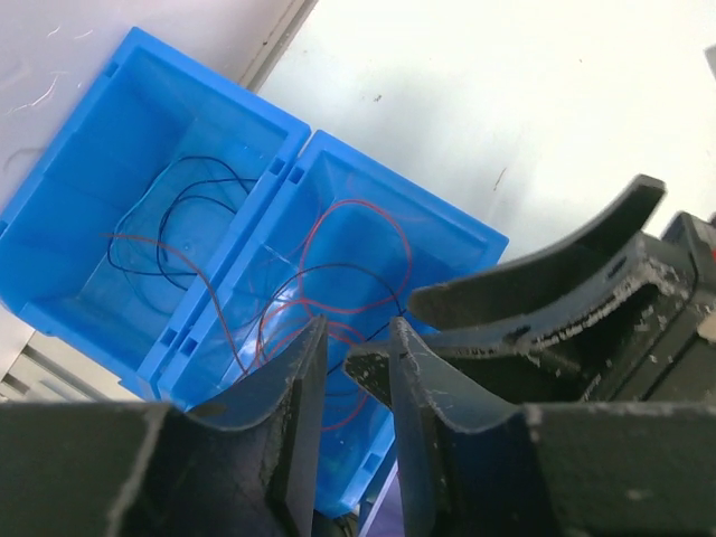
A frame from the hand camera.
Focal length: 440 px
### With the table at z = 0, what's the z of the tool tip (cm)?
24.8 centimetres

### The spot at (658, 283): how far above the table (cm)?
30.0 centimetres

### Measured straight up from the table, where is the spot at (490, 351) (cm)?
26.3 centimetres

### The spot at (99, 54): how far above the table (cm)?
11.6 centimetres

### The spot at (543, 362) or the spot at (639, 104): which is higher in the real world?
the spot at (543, 362)

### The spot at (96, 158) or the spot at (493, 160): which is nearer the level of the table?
the spot at (493, 160)

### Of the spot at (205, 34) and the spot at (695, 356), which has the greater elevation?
the spot at (695, 356)

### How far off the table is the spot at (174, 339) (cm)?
11.1 centimetres

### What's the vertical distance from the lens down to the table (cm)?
39.9 centimetres

